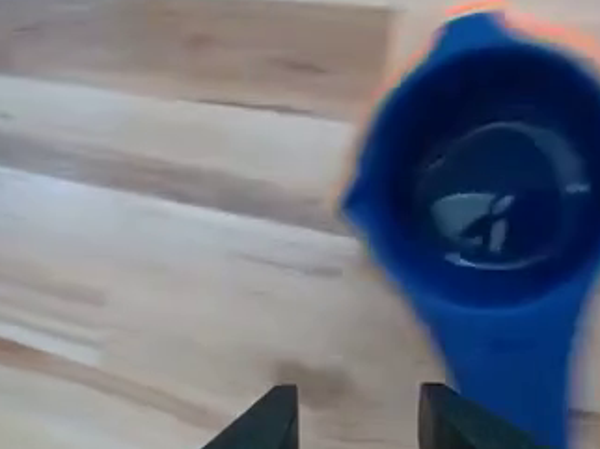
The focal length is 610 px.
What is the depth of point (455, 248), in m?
0.216
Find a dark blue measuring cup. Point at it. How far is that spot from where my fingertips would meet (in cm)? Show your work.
Where the fingertips would meet: pixel (366, 409), depth ≈ 10.9 cm
Dark blue measuring cup: pixel (502, 174), depth ≈ 20.7 cm
Ahead = object depth - fingertip depth = 20.7 - 10.9 = 9.8 cm
Right of the fingertips ≈ 5.6 cm
Down from the fingertips ≈ -6.4 cm
Distance = sqrt(ahead^2 + right^2 + down^2) = sqrt(9.8^2 + 5.6^2 + (-6.4)^2) = 13.0 cm
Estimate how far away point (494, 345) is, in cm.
17.1
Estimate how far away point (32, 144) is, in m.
0.297
